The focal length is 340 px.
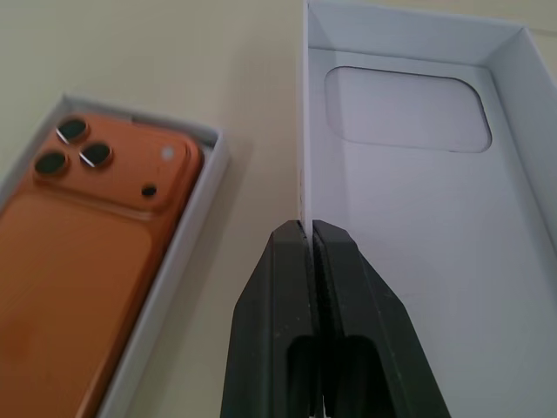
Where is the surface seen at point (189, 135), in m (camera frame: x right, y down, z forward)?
(-0.044, -0.037, 0.178)

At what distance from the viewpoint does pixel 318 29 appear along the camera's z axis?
0.147 meters

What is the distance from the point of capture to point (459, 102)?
154mm

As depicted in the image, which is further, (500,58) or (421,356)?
(500,58)

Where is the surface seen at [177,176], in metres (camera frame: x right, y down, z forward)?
(-0.043, -0.014, 0.153)

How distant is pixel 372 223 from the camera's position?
0.120 metres

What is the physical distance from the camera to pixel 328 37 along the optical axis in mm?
150

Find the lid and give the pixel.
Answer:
(418, 191)

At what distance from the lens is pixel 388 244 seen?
116 mm

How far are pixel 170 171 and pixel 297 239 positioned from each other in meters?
0.097

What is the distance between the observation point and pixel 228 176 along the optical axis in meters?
0.169

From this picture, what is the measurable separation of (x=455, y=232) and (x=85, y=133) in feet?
0.553

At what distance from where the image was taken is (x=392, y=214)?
0.123 m

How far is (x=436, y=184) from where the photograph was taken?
0.436 feet

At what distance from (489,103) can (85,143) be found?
0.189 meters

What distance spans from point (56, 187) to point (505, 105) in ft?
0.682

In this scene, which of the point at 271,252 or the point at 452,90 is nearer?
the point at 271,252

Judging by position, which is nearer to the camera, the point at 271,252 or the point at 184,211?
the point at 271,252
